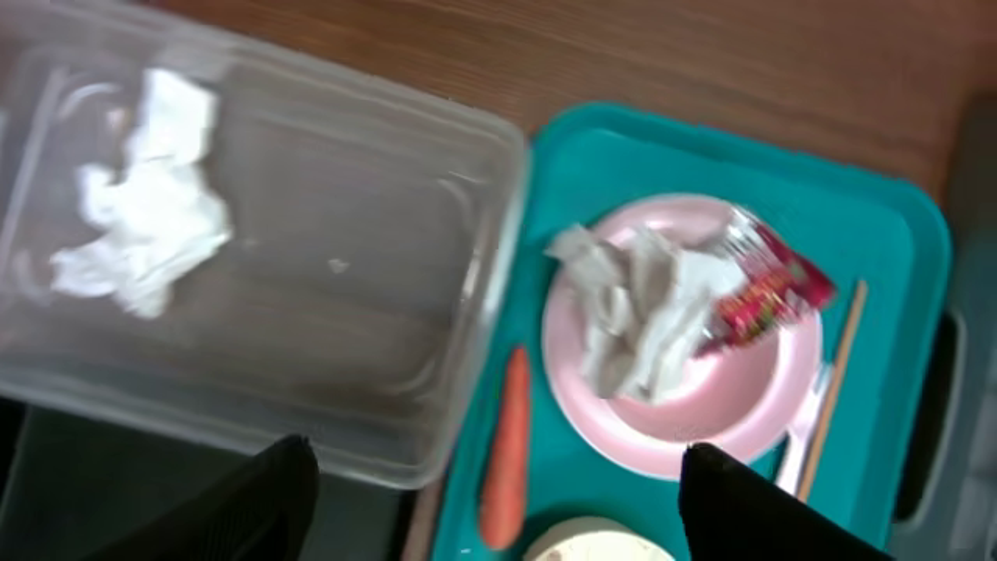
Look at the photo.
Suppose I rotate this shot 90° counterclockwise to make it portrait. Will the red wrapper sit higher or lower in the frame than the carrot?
higher
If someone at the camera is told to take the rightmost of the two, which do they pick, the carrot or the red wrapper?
the red wrapper
